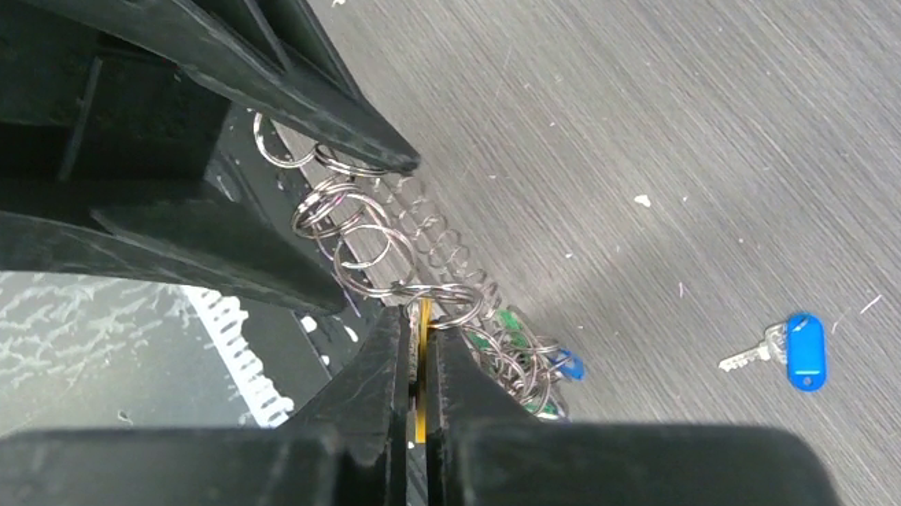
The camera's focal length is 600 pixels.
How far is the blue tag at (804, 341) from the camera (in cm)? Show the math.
Physical span ≈ 5.0 cm
Opposite edges: (803, 313), (808, 390)
Apparent span = √((808 − 803)² + (390 − 313)²) = 77 px
Depth = focal length × physical span / apparent span = 600 × 5.0 / 77 = 39.0 cm
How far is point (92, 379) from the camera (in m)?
0.470
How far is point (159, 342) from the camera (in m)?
0.462
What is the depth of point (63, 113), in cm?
16.2
